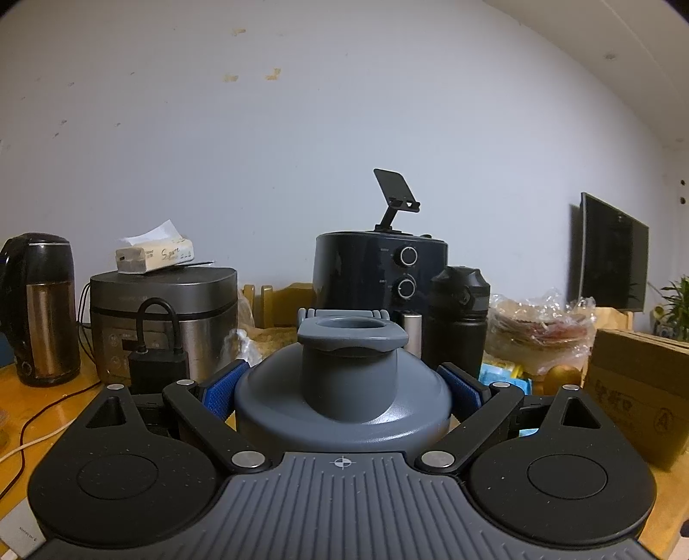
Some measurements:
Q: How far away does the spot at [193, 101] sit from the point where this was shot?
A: 81.0 cm
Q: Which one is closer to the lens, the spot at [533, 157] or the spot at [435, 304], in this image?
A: the spot at [435, 304]
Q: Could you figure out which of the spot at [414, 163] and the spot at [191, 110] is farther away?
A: the spot at [414, 163]
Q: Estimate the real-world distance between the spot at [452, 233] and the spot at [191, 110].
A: 97.1 cm
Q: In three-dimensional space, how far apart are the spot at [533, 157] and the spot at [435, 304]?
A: 123.4 cm
